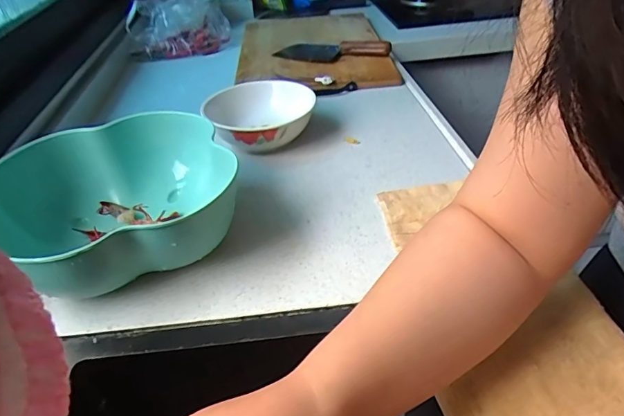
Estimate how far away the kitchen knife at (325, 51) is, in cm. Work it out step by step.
Edge pixels: (273, 56), (391, 49)
Actual span parallel to the image plane ~ 24.1 cm
Span in the image = sqrt((391 - 273)**2 + (56 - 49)**2) = 118 px
Focal length ~ 430 px
Distance from the camera = focal length * actual span / span in the image = 430 * 24.1 / 118 = 87.8 cm
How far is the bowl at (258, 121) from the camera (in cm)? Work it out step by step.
Edge pixels: (200, 113), (312, 113)
Actual span parallel to the image plane ~ 16.6 cm
Span in the image = 312 - 200 = 112 px
Distance from the camera = focal length * actual span / span in the image = 430 * 16.6 / 112 = 63.7 cm
